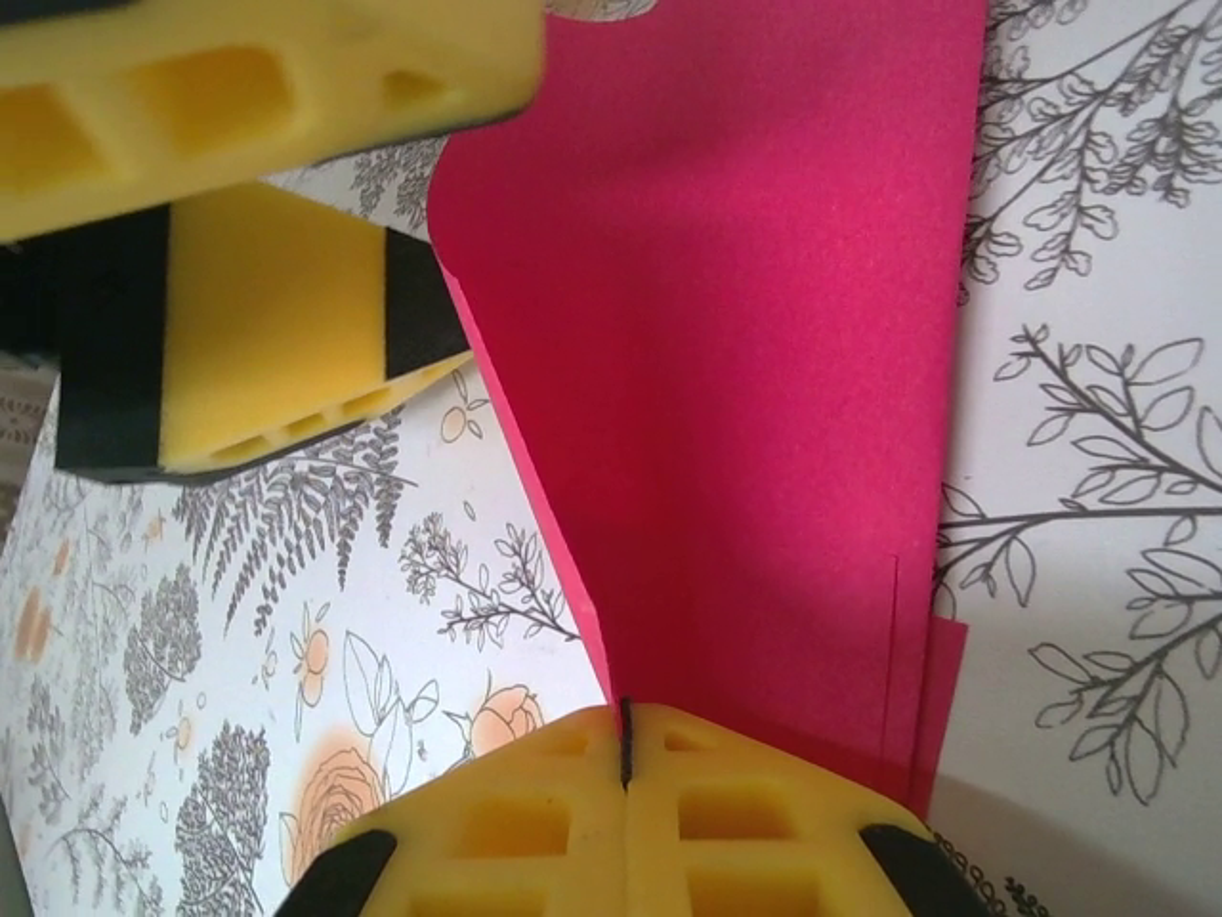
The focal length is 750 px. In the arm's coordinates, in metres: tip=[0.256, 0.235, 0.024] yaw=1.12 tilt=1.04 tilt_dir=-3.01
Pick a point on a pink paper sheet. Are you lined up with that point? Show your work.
Pink paper sheet: at (701, 249)
Spot straight below the gripper: (688, 741)
Offset right in the picture ≈ 0.013 m
Offset up in the picture ≈ 0.070 m
Picture right, in the arm's axes = (cos(yaw), sin(yaw)) = (cos(1.12), sin(1.12)) = (0.436, 0.900)
Picture up, in the arm's axes = (-sin(yaw), cos(yaw)) = (-0.900, 0.436)
Move = offset right × picture right + offset up × picture up = 0.013 × (0.436, 0.900) + 0.070 × (-0.900, 0.436) = (-0.057, 0.042) m
Goal = tip + move = (0.256, 0.235) + (-0.057, 0.042) = (0.199, 0.277) m
Distance to move = √((-0.057)² + 0.042²) = 0.071 m
Lined up (within 0.02 m)? 0.071 ≥ 0.02, so no
